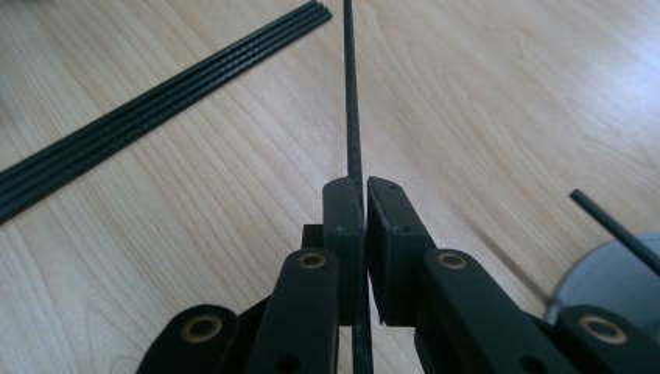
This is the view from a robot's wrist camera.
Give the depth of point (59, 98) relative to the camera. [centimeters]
19.8 cm
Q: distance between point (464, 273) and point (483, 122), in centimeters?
15.9 cm
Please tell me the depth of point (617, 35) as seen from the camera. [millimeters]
228 mm
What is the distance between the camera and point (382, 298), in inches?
3.1 in
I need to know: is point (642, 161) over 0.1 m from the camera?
yes
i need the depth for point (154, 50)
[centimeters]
21.2 cm
